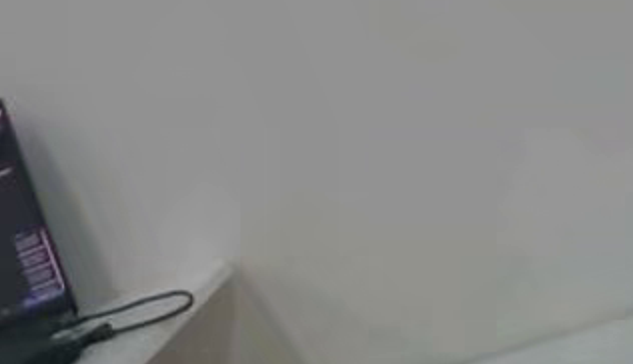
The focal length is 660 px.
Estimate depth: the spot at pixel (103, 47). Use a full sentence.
The camera is separated from the spot at pixel (103, 47) by 74.6 centimetres.
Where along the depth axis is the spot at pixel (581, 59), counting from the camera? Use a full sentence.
Relative to the camera, the spot at pixel (581, 59) sits at a depth of 63.5 centimetres.
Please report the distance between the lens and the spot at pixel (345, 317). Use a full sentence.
Seen from the camera, the spot at pixel (345, 317) lies at a depth of 74.0 centimetres.
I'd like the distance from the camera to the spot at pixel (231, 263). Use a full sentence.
The spot at pixel (231, 263) appears at a camera distance of 76.0 centimetres.
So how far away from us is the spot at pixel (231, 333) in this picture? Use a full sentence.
The spot at pixel (231, 333) lies at roughly 77.8 centimetres from the camera.
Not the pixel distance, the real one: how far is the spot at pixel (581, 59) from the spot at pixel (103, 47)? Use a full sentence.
The Euclidean distance from the spot at pixel (581, 59) to the spot at pixel (103, 47) measures 50.0 centimetres.
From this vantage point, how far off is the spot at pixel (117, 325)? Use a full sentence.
In camera coordinates, the spot at pixel (117, 325) has a depth of 63.0 centimetres.
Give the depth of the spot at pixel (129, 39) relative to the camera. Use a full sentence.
From the lens, the spot at pixel (129, 39) is about 73.8 centimetres away.
